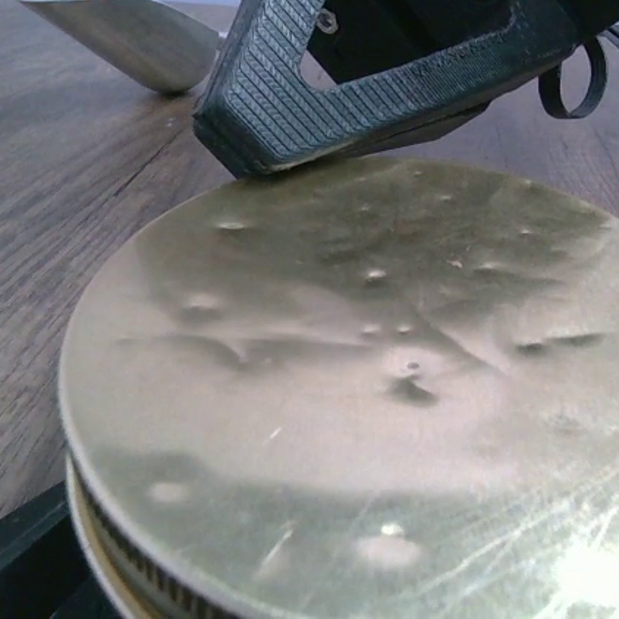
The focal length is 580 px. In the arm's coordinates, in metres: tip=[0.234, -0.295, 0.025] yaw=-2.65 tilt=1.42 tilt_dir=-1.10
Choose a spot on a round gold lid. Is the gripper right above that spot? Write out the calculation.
Round gold lid: at (367, 387)
Going straight down, the gripper lands at: (401, 481)
Offset right in the image: about -0.007 m
Offset up in the image: about -0.021 m, after correcting for the viewing angle (in raw pixels, the point is above the landing spot)
Image right, in the arm's axes = (cos(yaw), sin(yaw)) = (cos(-2.65), sin(-2.65)) = (-0.882, -0.472)
Image up, in the arm's axes = (-sin(yaw), cos(yaw)) = (0.472, -0.882)
Move = offset right * image right + offset up * image up = -0.007 * (-0.882, -0.472) + (-0.021) * (0.472, -0.882) = (-0.004, 0.022) m
Target = tip + move = (0.234, -0.295) + (-0.004, 0.022) = (0.230, -0.273) m
Distance to move = sqrt((-0.004)^2 + 0.022^2) = 0.022 m
Lined up (within 0.02 m)? 0.022 >= 0.02, so no
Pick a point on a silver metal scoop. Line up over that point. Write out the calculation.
Silver metal scoop: at (143, 35)
Going straight down, the gripper lands at: (401, 481)
Offset right in the image: about -0.132 m
Offset up in the image: about 0.251 m
Image right, in the arm's axes = (cos(yaw), sin(yaw)) = (cos(-2.65), sin(-2.65)) = (-0.882, -0.472)
Image up, in the arm's axes = (-sin(yaw), cos(yaw)) = (0.472, -0.882)
Move = offset right * image right + offset up * image up = -0.132 * (-0.882, -0.472) + 0.251 * (0.472, -0.882) = (0.235, -0.159) m
Target = tip + move = (0.234, -0.295) + (0.235, -0.159) = (0.469, -0.454) m
Distance to move = sqrt(0.235^2 + (-0.159)^2) = 0.284 m
Lined up before the move (within 0.02 m)? 0.284 >= 0.02, so no
